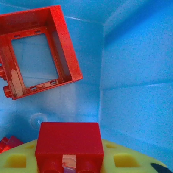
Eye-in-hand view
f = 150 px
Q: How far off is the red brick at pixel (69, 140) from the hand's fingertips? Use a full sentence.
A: The red brick at pixel (69, 140) is located 27 millimeters from the end effector's fingertips.
